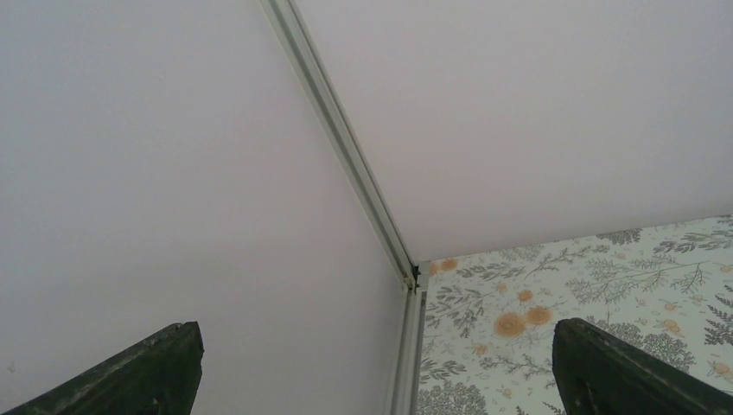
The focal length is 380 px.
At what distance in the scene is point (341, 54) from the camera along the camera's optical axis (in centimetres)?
50.5

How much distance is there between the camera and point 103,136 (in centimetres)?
24.3

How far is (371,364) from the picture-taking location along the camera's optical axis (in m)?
0.518

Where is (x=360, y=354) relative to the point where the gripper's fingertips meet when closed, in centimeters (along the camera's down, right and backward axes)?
(16.2, -1.1, -40.3)

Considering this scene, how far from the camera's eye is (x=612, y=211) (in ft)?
1.824

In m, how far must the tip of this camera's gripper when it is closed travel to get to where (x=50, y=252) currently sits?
0.207

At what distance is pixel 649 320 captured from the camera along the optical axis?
441mm

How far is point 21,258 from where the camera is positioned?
0.191m

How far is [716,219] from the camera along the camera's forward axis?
513 mm

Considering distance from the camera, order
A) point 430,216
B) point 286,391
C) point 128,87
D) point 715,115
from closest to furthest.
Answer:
point 128,87 → point 286,391 → point 715,115 → point 430,216

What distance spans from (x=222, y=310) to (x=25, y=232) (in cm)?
14.4

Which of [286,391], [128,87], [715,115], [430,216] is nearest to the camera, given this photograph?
[128,87]

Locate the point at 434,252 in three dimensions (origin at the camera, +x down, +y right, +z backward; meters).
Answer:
(0.082, 0.119, -0.674)

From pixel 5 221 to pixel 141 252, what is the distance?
7.4 cm

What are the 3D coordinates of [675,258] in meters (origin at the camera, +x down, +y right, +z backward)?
(0.068, 0.408, -0.491)

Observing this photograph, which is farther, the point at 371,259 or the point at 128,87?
the point at 371,259

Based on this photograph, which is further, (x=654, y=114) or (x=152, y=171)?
(x=654, y=114)

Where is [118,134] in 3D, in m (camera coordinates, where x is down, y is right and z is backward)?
(-0.049, -0.170, -0.254)

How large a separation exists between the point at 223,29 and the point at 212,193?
7.11 inches

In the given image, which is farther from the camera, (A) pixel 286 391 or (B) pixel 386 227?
(B) pixel 386 227

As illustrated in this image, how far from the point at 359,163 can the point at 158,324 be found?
1.250ft

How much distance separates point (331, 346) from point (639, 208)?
1.582 ft

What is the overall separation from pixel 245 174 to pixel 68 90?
0.515 ft

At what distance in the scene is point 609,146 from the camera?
19.82 inches

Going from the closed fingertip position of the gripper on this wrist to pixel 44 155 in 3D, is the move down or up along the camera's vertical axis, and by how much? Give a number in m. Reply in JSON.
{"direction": "up", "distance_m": 0.064}

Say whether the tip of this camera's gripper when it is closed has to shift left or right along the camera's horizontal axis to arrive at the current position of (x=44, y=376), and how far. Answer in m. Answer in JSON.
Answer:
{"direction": "left", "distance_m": 0.167}

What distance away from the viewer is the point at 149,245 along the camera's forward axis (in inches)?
10.12
